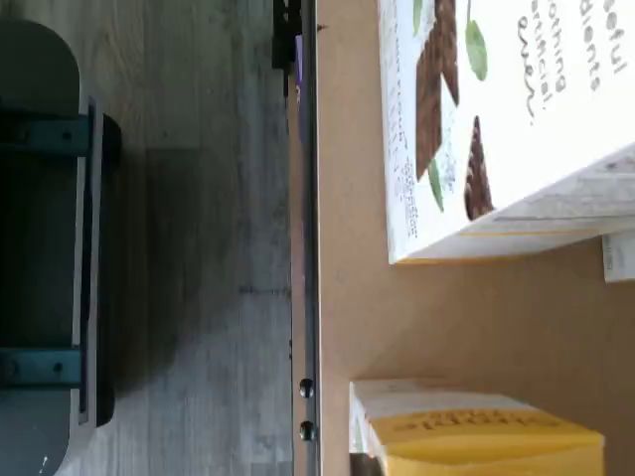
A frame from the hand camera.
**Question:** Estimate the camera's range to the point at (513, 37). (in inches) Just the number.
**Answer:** 4.3

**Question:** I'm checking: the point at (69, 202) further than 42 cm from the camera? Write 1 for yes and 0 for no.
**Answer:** 1

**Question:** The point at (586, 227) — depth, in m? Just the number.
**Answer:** 0.158

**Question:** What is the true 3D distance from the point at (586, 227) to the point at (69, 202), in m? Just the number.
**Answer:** 0.592

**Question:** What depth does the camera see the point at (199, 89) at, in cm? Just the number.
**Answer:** 101.8

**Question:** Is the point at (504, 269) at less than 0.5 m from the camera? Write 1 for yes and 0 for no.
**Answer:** 1

